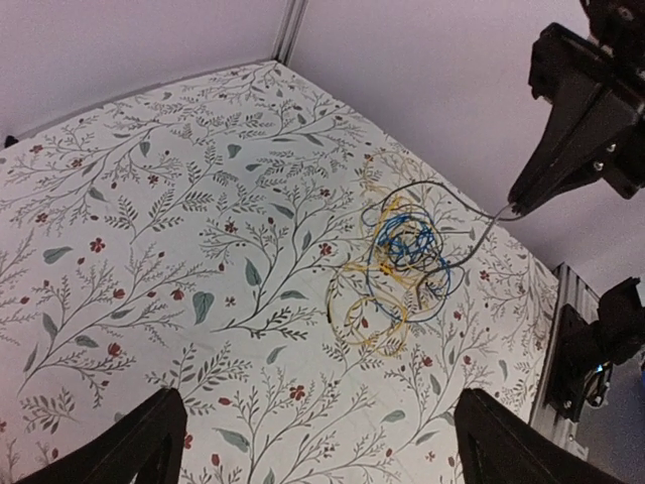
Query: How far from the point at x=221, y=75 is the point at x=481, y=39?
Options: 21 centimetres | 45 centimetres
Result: 45 centimetres
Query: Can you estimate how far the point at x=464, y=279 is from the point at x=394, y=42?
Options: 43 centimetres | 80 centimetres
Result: 43 centimetres
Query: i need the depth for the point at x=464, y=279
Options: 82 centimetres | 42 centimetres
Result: 42 centimetres
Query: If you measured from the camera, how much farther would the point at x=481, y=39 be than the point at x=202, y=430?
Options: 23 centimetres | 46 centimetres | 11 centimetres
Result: 23 centimetres
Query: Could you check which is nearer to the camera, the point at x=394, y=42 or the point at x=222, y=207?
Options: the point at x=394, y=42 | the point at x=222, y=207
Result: the point at x=222, y=207
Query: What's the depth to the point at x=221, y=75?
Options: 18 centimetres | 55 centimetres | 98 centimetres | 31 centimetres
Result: 55 centimetres
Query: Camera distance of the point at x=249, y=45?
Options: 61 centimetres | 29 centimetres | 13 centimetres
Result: 61 centimetres
